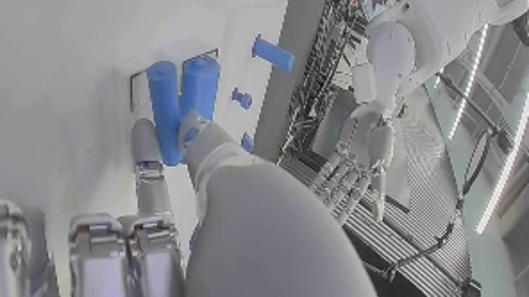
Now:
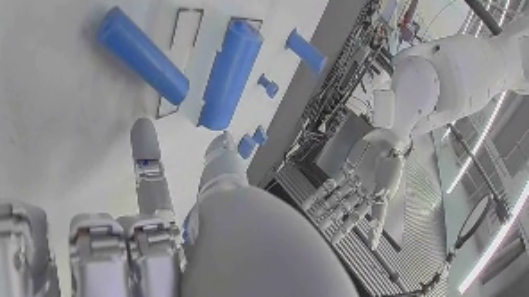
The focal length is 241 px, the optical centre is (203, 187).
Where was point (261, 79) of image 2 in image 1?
[235, 94]
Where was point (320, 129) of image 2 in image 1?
[311, 115]
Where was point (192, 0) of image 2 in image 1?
[143, 58]
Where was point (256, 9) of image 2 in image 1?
[210, 39]
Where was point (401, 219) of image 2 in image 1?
[404, 180]
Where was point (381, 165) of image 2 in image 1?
[372, 137]
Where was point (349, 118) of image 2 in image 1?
[338, 95]
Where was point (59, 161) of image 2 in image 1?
[53, 238]
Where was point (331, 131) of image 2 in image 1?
[322, 113]
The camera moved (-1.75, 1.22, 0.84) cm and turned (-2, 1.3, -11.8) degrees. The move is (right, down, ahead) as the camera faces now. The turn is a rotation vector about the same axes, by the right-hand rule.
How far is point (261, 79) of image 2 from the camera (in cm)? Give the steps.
Same point in image 1: (235, 94)
Lens distortion: too large to triangulate
Estimated depth ≈ 23.6 cm
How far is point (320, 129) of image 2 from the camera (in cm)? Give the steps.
Same point in image 1: (311, 115)
Lens distortion: too large to triangulate
Estimated depth ≈ 80.6 cm
